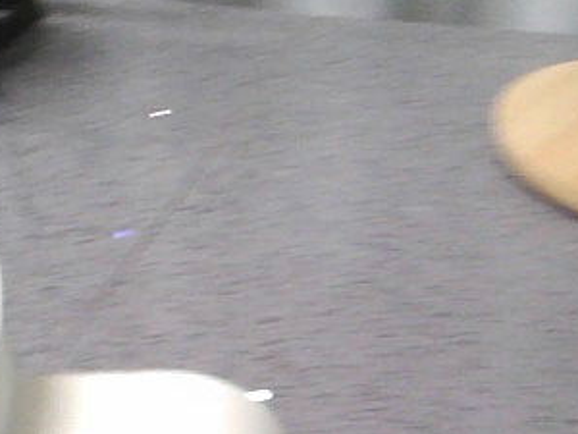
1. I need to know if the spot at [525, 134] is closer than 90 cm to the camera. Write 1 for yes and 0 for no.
1
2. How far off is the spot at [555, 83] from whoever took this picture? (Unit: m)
0.425 m
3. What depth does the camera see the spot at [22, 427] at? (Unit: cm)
8.4 cm
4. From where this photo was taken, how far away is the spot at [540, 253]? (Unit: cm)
33.8 cm
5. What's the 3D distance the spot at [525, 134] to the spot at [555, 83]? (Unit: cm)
5.0 cm
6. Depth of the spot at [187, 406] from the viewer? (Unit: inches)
3.5 in
